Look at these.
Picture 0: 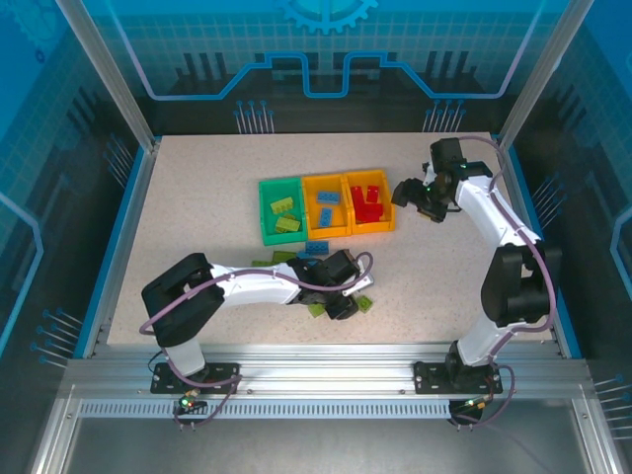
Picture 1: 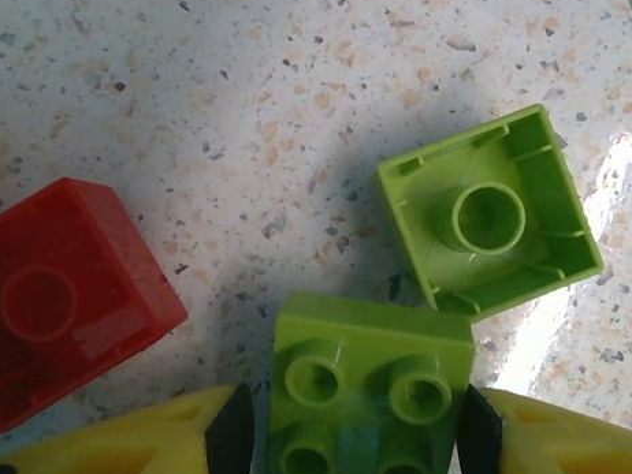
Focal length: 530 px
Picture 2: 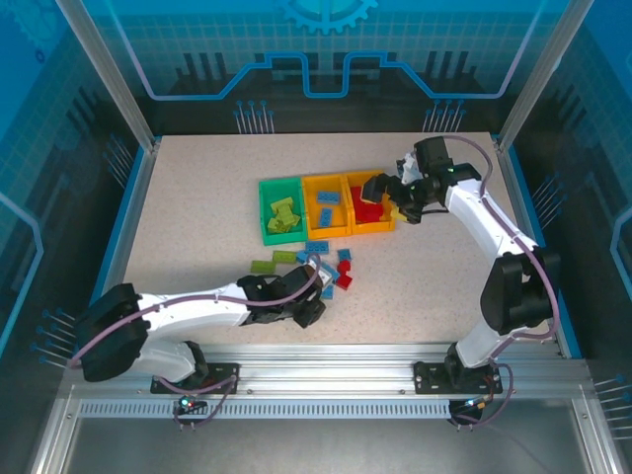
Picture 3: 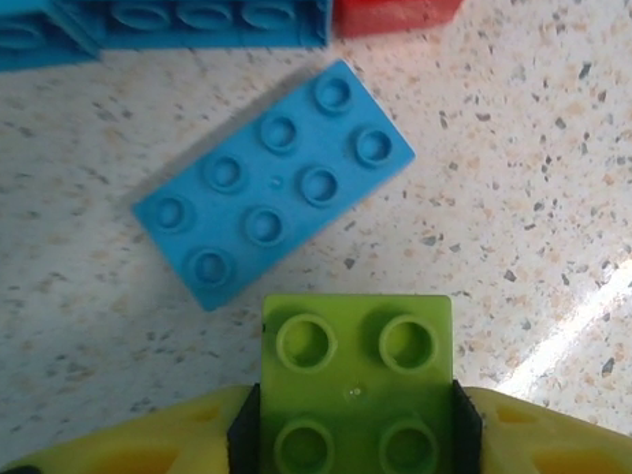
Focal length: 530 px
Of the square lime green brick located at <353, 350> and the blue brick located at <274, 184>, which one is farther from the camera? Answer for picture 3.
The blue brick

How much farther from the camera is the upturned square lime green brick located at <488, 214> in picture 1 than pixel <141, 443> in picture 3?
27 millimetres

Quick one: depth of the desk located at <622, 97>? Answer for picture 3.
149 millimetres

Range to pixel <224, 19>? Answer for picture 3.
137 millimetres

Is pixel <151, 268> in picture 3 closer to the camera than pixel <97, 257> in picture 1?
No

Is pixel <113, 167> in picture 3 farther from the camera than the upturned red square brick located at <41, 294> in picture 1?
Yes

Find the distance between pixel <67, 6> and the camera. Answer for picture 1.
114 millimetres

